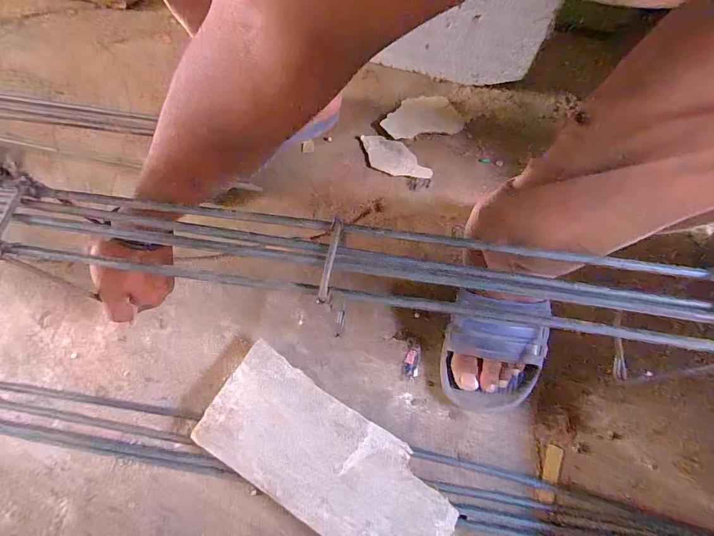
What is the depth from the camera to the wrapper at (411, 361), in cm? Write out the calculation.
Edges: (412, 348), (408, 378)
Real size across the line of sight: about 3.5 cm
Size in pixels = sqrt((412 - 408)^2 + (378 - 348)^2) = 30 px
Focal length: about 360 px
Depth = focal length * real size / size in pixels = 360 * 3.5 / 30 = 42.0 cm
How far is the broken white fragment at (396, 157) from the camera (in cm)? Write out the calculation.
Edges: (364, 150), (432, 171)
Real size across the line of sight: about 10.2 cm
Size in pixels = sqrt((432 - 364)^2 + (171 - 150)^2) = 71 px
Depth = focal length * real size / size in pixels = 360 * 10.2 / 71 = 51.7 cm
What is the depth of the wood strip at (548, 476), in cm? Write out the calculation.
Edges: (556, 446), (543, 502)
Real size across the line of sight: about 6.0 cm
Size in pixels = sqrt((556 - 543)^2 + (502 - 446)^2) = 57 px
Depth = focal length * real size / size in pixels = 360 * 6.0 / 57 = 37.9 cm
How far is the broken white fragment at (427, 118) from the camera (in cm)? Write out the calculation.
Edges: (379, 124), (462, 115)
Real size across the line of sight: about 12.6 cm
Size in pixels = sqrt((462 - 379)^2 + (124 - 115)^2) = 83 px
Depth = focal length * real size / size in pixels = 360 * 12.6 / 83 = 54.7 cm
